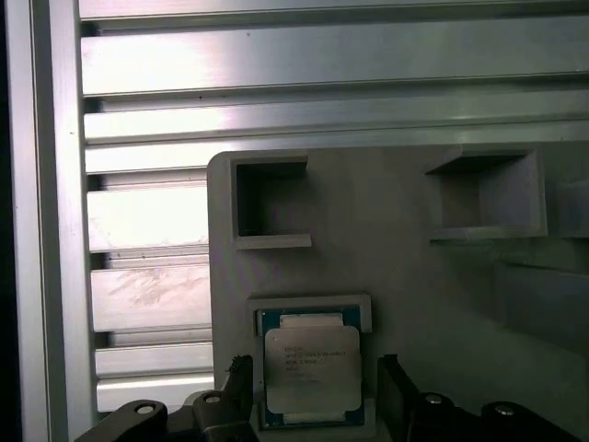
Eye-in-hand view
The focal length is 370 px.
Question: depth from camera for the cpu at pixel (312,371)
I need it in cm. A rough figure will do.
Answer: 16 cm

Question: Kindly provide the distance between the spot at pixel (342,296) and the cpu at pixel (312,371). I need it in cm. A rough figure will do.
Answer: 4 cm

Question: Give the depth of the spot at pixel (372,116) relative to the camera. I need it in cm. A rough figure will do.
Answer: 19 cm

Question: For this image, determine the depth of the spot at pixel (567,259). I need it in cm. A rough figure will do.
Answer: 18 cm

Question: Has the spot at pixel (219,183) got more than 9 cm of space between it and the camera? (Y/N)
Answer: Y

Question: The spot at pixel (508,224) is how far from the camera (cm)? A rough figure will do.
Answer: 16 cm

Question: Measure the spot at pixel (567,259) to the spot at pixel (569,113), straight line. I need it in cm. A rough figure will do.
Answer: 8 cm

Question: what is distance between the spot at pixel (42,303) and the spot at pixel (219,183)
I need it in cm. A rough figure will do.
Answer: 11 cm

